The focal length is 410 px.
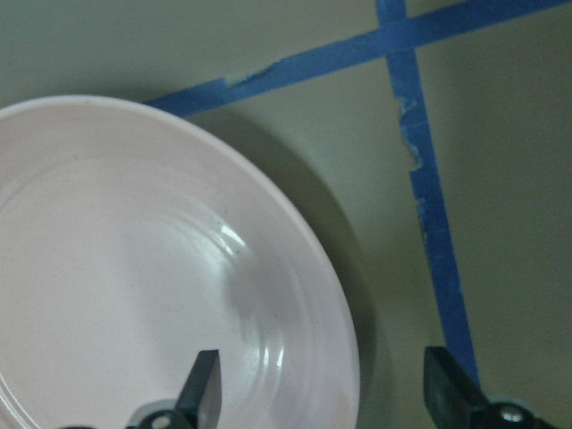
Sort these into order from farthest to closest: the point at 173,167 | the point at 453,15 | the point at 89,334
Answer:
the point at 89,334 → the point at 173,167 → the point at 453,15

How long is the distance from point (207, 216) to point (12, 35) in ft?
0.359

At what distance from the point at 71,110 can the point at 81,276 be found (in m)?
0.073

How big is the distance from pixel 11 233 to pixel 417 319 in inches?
6.90

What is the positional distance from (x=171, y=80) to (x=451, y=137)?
10.7cm

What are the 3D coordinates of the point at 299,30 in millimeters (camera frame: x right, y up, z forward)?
(4, 67, 149)

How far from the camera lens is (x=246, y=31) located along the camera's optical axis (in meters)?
0.152

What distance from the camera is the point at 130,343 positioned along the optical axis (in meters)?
0.184

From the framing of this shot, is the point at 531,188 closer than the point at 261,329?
Yes

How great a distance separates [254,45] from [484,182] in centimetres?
9.7

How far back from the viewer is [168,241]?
0.171 m

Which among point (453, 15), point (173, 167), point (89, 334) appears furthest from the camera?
point (89, 334)

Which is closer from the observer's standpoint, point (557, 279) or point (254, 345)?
point (557, 279)

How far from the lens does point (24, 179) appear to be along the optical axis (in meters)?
0.169

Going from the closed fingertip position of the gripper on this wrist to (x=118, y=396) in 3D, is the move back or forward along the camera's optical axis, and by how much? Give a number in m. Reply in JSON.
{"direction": "forward", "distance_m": 0.030}

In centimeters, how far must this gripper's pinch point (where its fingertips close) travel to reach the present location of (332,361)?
0.5

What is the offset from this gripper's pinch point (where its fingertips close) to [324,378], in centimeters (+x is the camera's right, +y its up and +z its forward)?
(0.2, -0.7, 0.3)

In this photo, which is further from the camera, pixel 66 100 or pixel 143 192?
pixel 143 192

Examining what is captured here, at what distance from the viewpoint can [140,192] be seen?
169 millimetres

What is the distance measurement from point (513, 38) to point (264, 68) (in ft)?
0.281

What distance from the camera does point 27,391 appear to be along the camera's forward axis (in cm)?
19.6

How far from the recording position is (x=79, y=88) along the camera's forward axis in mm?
168

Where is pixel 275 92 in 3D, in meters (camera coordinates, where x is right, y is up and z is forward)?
(-0.005, 0.046, 0.154)

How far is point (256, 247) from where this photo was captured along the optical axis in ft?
0.542

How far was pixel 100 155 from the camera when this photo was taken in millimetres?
163

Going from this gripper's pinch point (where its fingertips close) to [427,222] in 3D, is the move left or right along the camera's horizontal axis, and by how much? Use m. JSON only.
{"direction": "right", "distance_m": 0.039}

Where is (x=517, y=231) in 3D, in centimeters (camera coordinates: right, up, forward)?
(8.3, -0.5, 14.9)
